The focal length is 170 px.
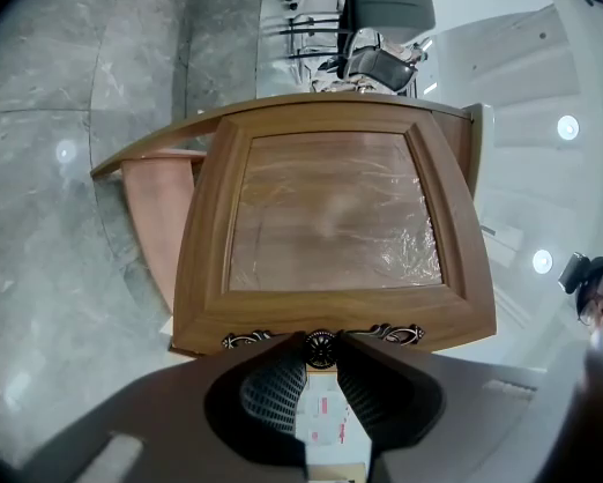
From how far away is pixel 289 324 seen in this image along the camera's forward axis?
0.373 ft

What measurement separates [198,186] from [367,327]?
185 millimetres

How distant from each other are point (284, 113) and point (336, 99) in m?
0.062

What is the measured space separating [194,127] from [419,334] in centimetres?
35.0

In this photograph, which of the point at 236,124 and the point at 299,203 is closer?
the point at 299,203

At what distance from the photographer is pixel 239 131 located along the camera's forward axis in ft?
0.588

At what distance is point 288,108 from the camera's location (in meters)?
0.180

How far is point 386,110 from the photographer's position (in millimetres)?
159

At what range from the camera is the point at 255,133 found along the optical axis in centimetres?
17.2

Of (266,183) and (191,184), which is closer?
(266,183)

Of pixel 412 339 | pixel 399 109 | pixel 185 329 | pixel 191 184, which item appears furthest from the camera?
pixel 191 184

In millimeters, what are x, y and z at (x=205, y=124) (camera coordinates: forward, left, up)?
(206, 136, 163)

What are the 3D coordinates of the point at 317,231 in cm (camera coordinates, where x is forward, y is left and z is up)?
(13.3, -1.2, 0.8)

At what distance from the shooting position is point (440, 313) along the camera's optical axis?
10.0 cm

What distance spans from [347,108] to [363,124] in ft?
0.118

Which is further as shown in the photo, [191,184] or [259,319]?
[191,184]

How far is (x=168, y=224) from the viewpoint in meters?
0.386

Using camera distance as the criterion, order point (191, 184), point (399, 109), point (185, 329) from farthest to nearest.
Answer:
point (191, 184)
point (399, 109)
point (185, 329)

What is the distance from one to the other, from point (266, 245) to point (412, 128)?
0.617 feet

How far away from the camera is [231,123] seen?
0.189 meters

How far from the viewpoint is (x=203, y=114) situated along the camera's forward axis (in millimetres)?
197

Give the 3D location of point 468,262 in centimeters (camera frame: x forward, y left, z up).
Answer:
(10.3, -13.3, -1.6)

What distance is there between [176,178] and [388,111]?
1.588ft
